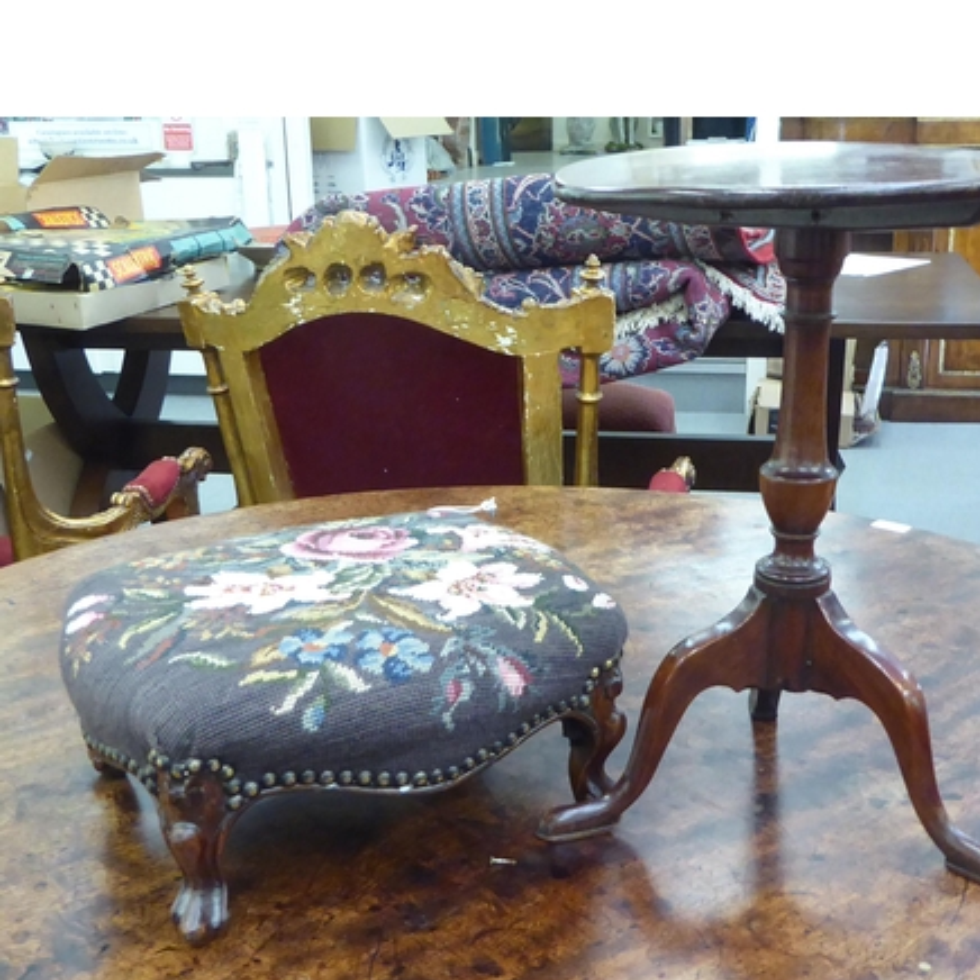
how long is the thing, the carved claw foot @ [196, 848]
0.11 m

